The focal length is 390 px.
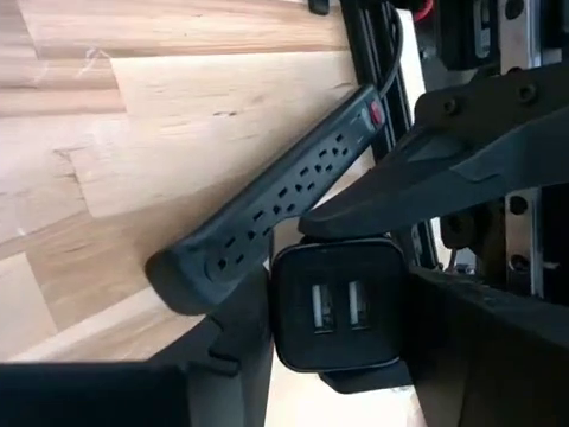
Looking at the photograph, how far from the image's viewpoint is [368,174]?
0.374 ft

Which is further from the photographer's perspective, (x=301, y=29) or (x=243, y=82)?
(x=301, y=29)

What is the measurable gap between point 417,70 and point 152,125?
1.340ft

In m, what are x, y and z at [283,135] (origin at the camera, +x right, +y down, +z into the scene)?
(-0.001, -0.066, 0.327)

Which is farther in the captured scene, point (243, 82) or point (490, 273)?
point (243, 82)

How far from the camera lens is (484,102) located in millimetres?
117

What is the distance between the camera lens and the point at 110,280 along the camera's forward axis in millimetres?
211

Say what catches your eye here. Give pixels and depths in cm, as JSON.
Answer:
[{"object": "charger block", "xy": [337, 306], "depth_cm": 9.0}]

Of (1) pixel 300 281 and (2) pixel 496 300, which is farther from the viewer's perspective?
(1) pixel 300 281

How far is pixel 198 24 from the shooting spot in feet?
0.878

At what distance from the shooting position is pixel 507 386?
5.5 cm

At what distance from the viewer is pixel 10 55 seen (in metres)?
0.183

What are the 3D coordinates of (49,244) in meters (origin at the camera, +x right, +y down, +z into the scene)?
(-0.117, 0.016, 0.190)

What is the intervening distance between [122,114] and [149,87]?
27 mm

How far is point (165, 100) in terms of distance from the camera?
0.244m

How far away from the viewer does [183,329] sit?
0.797ft

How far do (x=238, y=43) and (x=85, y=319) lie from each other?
220mm

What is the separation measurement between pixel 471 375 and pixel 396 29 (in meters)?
0.443
